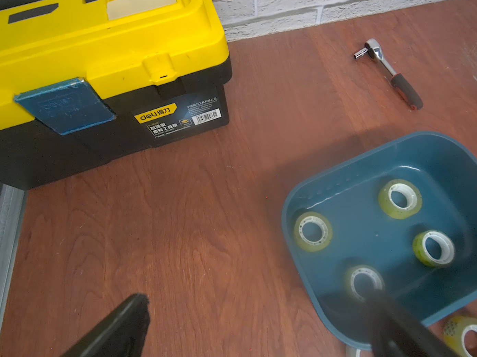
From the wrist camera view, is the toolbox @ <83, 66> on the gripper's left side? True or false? True
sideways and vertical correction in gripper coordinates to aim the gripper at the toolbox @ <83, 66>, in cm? Left: 17.1 cm, up: 7.0 cm
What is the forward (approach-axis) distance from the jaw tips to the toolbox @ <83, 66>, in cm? 18.1 cm
